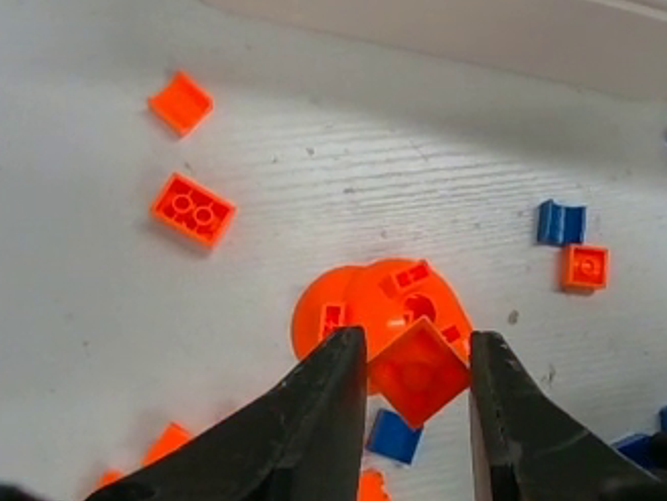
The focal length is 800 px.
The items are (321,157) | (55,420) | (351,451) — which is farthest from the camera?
(321,157)

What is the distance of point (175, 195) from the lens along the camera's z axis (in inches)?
11.19

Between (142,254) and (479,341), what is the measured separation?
178mm

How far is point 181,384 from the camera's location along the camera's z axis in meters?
0.281

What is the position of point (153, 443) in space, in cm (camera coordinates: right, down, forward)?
(-5.9, 6.5, 27.8)

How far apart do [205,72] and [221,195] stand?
0.046m

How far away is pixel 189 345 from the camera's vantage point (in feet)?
0.929

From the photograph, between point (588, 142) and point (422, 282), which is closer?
point (422, 282)

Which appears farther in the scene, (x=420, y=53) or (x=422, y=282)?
(x=420, y=53)

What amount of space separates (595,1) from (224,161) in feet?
0.458

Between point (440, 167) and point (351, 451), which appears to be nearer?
point (351, 451)

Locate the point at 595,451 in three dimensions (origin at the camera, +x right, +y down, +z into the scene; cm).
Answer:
(2.9, 2.2, 8.5)

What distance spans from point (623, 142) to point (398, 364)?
0.210 meters

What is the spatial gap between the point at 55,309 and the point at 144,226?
0.040 metres

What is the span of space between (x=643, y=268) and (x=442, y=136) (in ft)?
0.320

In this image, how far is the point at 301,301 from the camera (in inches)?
11.35

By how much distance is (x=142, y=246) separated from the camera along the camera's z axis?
0.939 feet

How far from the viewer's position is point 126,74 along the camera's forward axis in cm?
29.4

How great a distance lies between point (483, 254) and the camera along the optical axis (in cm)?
30.0

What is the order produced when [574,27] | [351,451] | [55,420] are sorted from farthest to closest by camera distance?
[55,420] → [574,27] → [351,451]

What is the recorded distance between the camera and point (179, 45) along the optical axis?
298 mm

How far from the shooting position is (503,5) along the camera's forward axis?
0.817ft

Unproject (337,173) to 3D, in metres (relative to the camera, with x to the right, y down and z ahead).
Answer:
(0.002, -0.028, 0.298)
